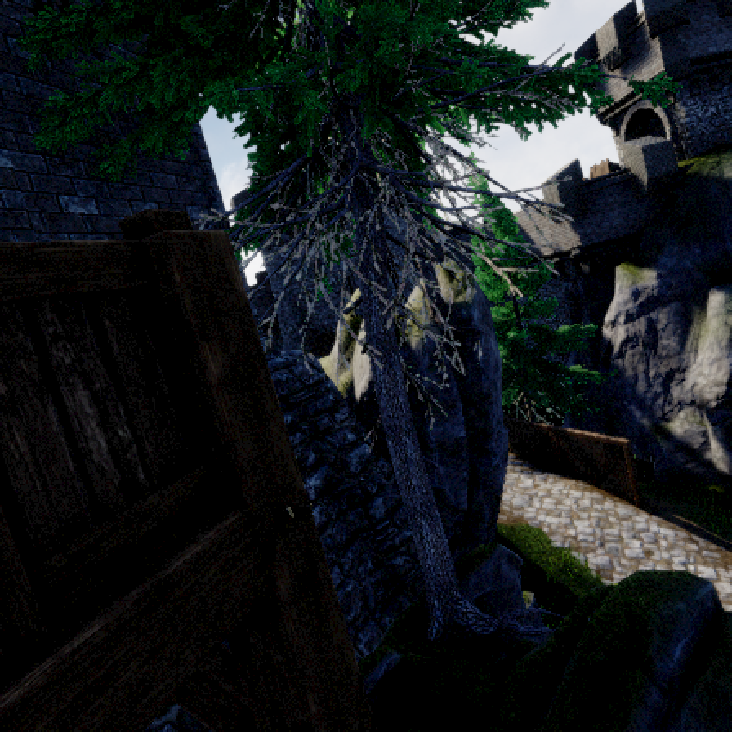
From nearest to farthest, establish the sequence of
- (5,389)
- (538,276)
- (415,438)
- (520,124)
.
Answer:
1. (5,389)
2. (520,124)
3. (415,438)
4. (538,276)

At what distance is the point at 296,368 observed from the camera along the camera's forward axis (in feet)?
25.0

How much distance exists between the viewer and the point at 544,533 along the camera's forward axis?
13.5m

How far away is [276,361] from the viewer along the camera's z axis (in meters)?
7.54

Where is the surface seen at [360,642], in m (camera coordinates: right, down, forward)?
(-0.03, 3.47, 6.74)

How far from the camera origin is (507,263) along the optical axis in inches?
741

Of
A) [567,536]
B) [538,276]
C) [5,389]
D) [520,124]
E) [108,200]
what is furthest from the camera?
[538,276]

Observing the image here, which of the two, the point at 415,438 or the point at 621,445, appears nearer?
the point at 415,438

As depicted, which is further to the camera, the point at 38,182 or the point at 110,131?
the point at 110,131

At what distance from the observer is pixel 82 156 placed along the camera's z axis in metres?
5.73

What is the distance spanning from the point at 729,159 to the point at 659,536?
48.3 ft

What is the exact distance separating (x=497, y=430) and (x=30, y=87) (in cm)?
805

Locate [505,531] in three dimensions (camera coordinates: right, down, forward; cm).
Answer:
(373, 434, 1356)

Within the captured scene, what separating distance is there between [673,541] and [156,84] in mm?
14097

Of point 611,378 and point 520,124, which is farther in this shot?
point 611,378

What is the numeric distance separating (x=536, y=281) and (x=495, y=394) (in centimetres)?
1068

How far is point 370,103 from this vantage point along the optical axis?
3.46m

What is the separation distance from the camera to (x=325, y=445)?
24.8 feet

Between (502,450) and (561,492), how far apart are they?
6.81 m

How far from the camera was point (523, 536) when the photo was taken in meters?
13.4

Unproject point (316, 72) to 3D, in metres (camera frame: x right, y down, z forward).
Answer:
(-0.35, -2.19, 3.87)

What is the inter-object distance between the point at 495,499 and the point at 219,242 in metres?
8.29

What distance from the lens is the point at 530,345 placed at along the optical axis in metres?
30.9
